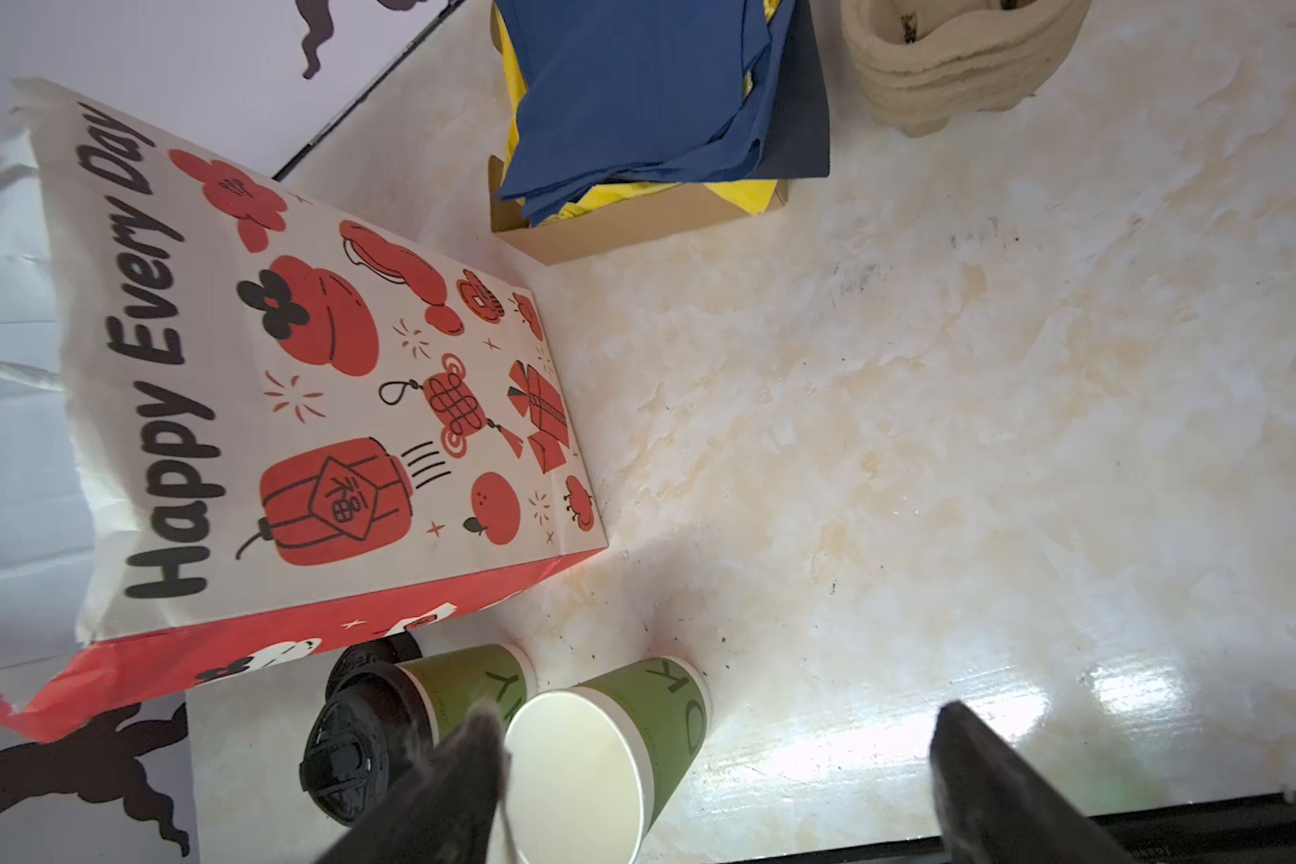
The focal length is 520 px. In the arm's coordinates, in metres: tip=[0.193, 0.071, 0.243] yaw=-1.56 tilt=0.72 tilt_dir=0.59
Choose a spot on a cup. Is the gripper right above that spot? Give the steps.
Cup: pixel (604, 743)
Going straight down, the gripper lands at: (881, 574)
Offset right in the picture ≈ -0.116 m
Offset up in the picture ≈ -0.068 m
Picture right, in the arm's axes = (cos(yaw), sin(yaw)) = (cos(-1.56), sin(-1.56)) = (0.011, -1.000)
Picture up, in the arm's axes = (-sin(yaw), cos(yaw)) = (1.000, 0.011)
Move = offset right · picture right + offset up · picture up = -0.116 · (0.011, -1.000) + (-0.068) · (1.000, 0.011) = (-0.069, 0.115) m
Goal = tip + move = (0.193, 0.071) + (-0.069, 0.115) = (0.124, 0.186) m
Distance to move = √((-0.069)² + 0.115²) = 0.134 m
Lined up (within 0.02 m)? 0.134 ≥ 0.02, so no
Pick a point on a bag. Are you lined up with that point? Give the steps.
Bag: pixel (254, 318)
Going straight down, the gripper lands at: (881, 574)
Offset right in the picture ≈ -0.210 m
Offset up in the picture ≈ 0.108 m
Picture right, in the arm's axes = (cos(yaw), sin(yaw)) = (cos(-1.56), sin(-1.56)) = (0.011, -1.000)
Picture up, in the arm's axes = (-sin(yaw), cos(yaw)) = (1.000, 0.011)
Move = offset right · picture right + offset up · picture up = -0.210 · (0.011, -1.000) + 0.108 · (1.000, 0.011) = (0.106, 0.211) m
Goal = tip + move = (0.193, 0.071) + (0.106, 0.211) = (0.299, 0.282) m
Distance to move = √(0.106² + 0.211²) = 0.236 m
Lined up (within 0.02 m)? 0.236 ≥ 0.02, so no
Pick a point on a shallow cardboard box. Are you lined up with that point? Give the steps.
Shallow cardboard box: pixel (645, 218)
Going straight down, the gripper lands at: (881, 574)
Offset right in the picture ≈ -0.141 m
Offset up in the picture ≈ 0.220 m
Picture right, in the arm's axes = (cos(yaw), sin(yaw)) = (cos(-1.56), sin(-1.56)) = (0.011, -1.000)
Picture up, in the arm's axes = (-sin(yaw), cos(yaw)) = (1.000, 0.011)
Move = offset right · picture right + offset up · picture up = -0.141 · (0.011, -1.000) + 0.220 · (1.000, 0.011) = (0.218, 0.143) m
Goal = tip + move = (0.193, 0.071) + (0.218, 0.143) = (0.411, 0.214) m
Distance to move = √(0.218² + 0.143²) = 0.261 m
Lined up (within 0.02 m)? 0.261 ≥ 0.02, so no
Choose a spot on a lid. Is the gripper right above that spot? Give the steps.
Lid: pixel (362, 733)
Going straight down, the gripper lands at: (881, 574)
Offset right in the picture ≈ -0.273 m
Offset up in the picture ≈ -0.084 m
Picture right, in the arm's axes = (cos(yaw), sin(yaw)) = (cos(-1.56), sin(-1.56)) = (0.011, -1.000)
Picture up, in the arm's axes = (-sin(yaw), cos(yaw)) = (1.000, 0.011)
Move = offset right · picture right + offset up · picture up = -0.273 · (0.011, -1.000) + (-0.084) · (1.000, 0.011) = (-0.087, 0.272) m
Goal = tip + move = (0.193, 0.071) + (-0.087, 0.272) = (0.106, 0.343) m
Distance to move = √((-0.087)² + 0.272²) = 0.286 m
Lined up (within 0.02 m)? 0.286 ≥ 0.02, so no
